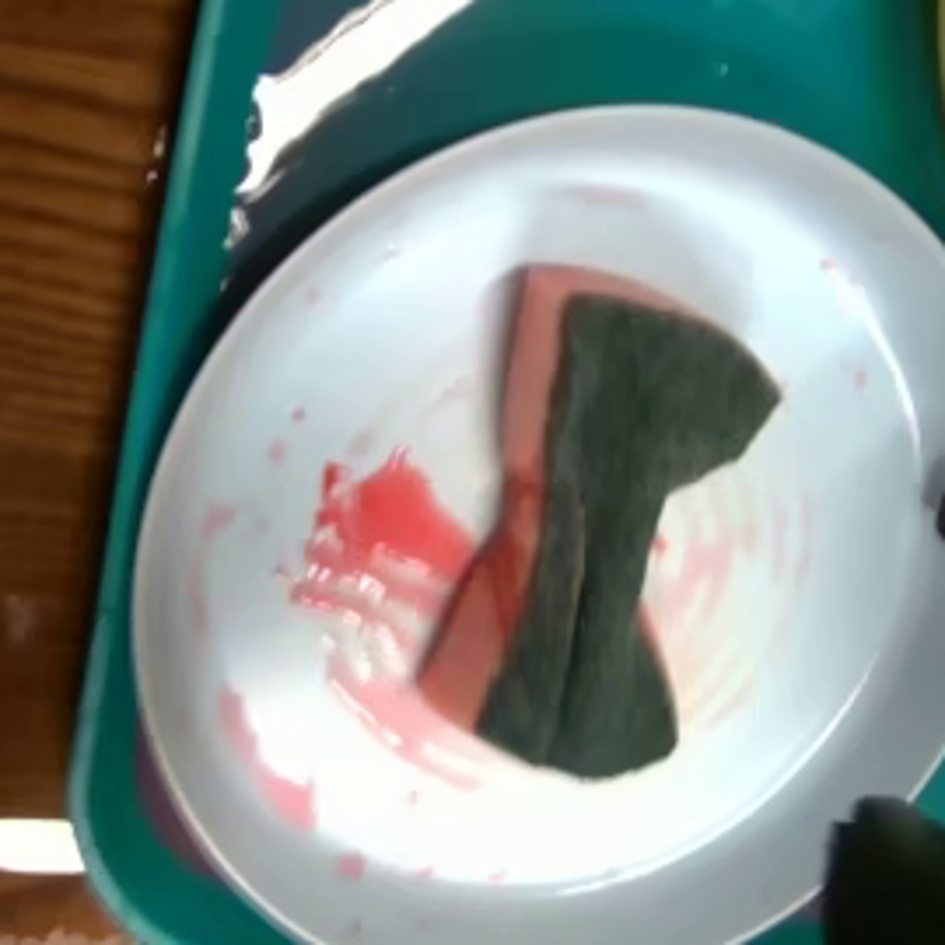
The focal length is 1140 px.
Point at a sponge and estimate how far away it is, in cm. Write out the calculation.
Location: (635, 400)
Opposite edges: (526, 761), (663, 298)
Apparent size = √((663 - 526)² + (761 - 298)²) = 483 px
Physical size ≈ 9.3 cm
Distance from the camera = focal length × physical size / apparent size = 1140 × 9.3 / 483 = 22.0 cm
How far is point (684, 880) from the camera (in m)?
0.263
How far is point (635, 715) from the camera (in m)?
0.220
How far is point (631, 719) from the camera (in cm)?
22.0
